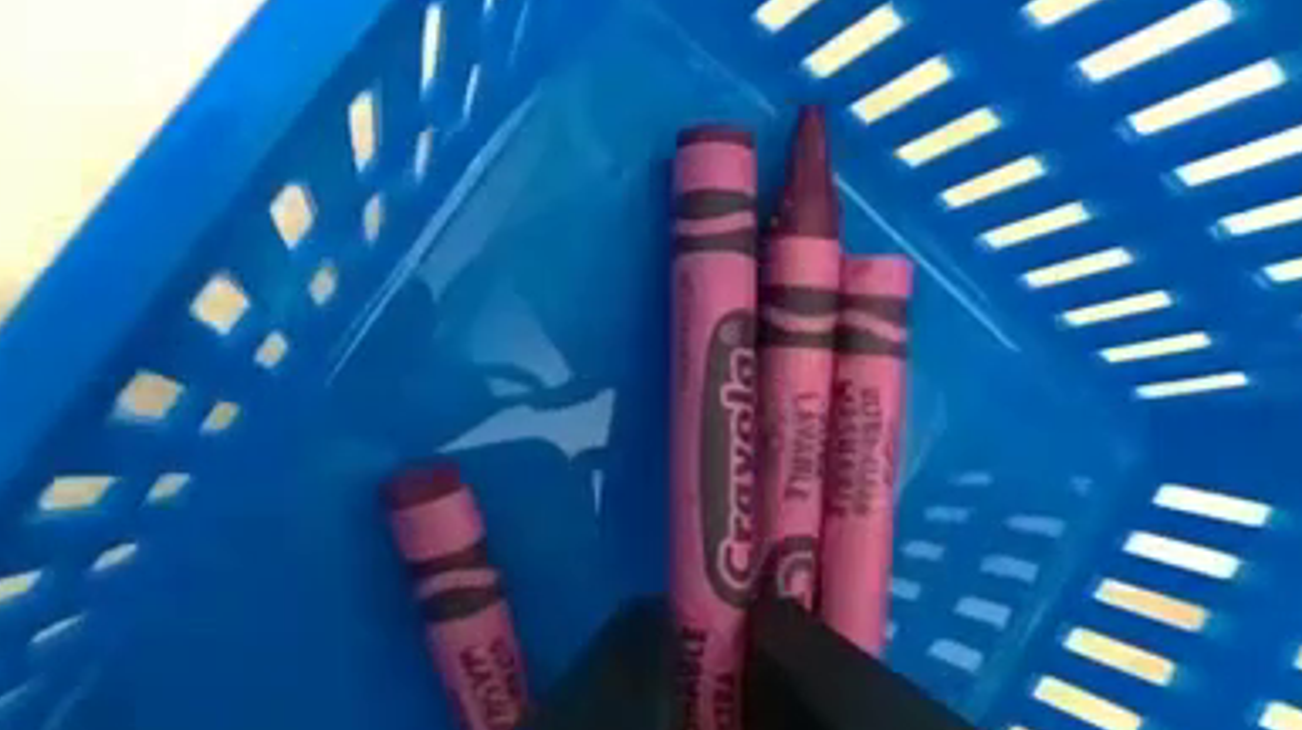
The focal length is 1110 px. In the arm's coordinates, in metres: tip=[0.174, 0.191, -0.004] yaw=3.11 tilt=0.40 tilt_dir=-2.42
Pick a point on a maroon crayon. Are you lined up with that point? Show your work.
Maroon crayon: pixel (718, 373)
Going straight down, the gripper lands at: (686, 611)
Offset right in the picture ≈ -0.003 m
Offset up in the picture ≈ 0.026 m
Picture right, in the arm's axes = (cos(yaw), sin(yaw)) = (cos(3.11), sin(3.11)) = (-1.000, 0.032)
Picture up, in the arm's axes = (-sin(yaw), cos(yaw)) = (-0.032, -1.000)
Move = offset right * picture right + offset up * picture up = -0.003 * (-1.000, 0.032) + 0.026 * (-0.032, -1.000) = (0.002, -0.026) m
Goal = tip + move = (0.174, 0.191) + (0.002, -0.026) = (0.176, 0.165) m
Length of the move = sqrt(0.002^2 + (-0.026)^2) = 0.026 m
Lined up (within 0.02 m)? 0.026 >= 0.02, so no
